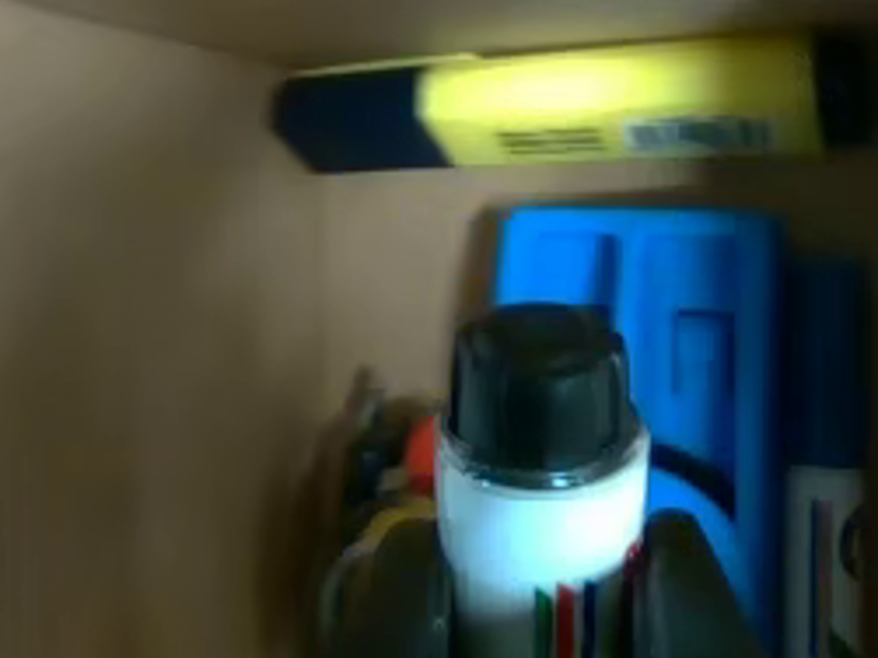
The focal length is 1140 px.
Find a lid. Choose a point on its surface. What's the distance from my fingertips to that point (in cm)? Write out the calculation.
Where the fingertips would meet: pixel (508, 582), depth ≈ 9.5 cm
Lid: pixel (547, 428), depth ≈ 7.7 cm
Ahead = object depth − fingertip depth = 7.7 − 9.5 = -1.8 cm
Right of the fingertips ≈ 0.3 cm
Down from the fingertips ≈ -1.7 cm
Total distance = √(ahead² + right² + down²) = √((-1.8)² + 0.3² + (-1.7)²) = 2.5 cm
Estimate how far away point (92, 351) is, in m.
0.188
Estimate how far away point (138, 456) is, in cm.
19.8
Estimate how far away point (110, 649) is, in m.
0.191
